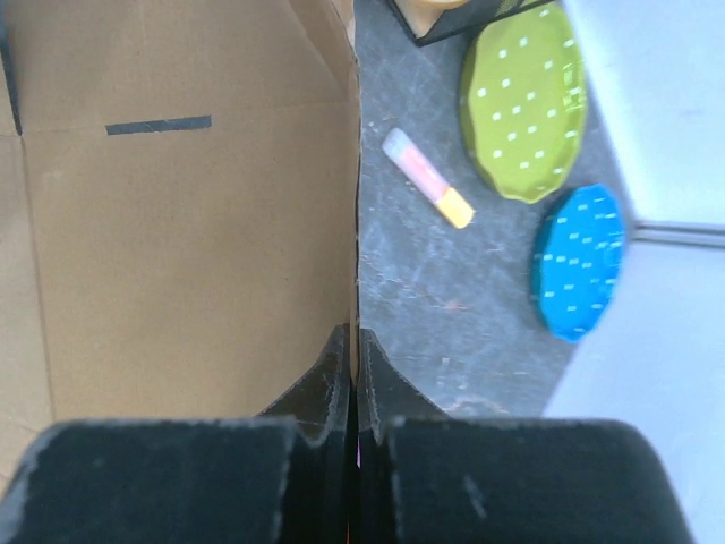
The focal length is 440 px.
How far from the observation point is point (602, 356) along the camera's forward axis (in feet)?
2.046

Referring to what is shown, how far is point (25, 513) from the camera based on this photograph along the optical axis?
0.098 feet

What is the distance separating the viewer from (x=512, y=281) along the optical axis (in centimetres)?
49.5

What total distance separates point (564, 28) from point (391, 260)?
0.300m

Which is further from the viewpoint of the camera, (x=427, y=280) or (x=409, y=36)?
(x=427, y=280)

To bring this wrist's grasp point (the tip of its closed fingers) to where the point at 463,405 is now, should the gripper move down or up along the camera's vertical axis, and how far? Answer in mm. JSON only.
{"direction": "down", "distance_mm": 122}

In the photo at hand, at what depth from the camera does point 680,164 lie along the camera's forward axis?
58.5cm

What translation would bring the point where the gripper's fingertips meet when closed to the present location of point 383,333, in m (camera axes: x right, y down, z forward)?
(0.022, 0.033, 0.241)

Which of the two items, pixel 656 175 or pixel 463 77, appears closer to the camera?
pixel 463 77

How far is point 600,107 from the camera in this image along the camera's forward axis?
1.845 ft

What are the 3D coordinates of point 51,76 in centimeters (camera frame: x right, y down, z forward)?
(-15.3, -9.7, 21.7)

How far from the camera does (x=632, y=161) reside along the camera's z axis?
619 millimetres

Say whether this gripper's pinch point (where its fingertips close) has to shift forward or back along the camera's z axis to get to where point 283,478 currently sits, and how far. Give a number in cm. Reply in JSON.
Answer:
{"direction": "back", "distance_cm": 11.5}

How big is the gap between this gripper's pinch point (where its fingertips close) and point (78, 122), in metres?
0.190

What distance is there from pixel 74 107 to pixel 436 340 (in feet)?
1.116

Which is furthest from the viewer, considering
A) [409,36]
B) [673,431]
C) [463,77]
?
[673,431]

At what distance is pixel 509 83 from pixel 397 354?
279mm

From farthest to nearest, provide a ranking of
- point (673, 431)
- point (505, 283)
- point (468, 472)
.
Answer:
point (673, 431)
point (505, 283)
point (468, 472)

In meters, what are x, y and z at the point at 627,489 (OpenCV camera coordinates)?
(0.019, 0.015, 0.031)

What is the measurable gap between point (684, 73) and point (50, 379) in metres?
0.651

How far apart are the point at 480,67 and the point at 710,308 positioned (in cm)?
46.9

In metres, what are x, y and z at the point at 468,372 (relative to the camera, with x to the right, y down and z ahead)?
(0.116, 0.106, 0.474)

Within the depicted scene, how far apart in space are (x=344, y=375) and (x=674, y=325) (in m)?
0.661

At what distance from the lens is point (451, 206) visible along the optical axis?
394 millimetres

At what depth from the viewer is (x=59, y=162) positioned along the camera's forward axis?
0.230 m

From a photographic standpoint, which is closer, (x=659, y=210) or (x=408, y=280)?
(x=408, y=280)

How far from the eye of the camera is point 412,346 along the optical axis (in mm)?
415
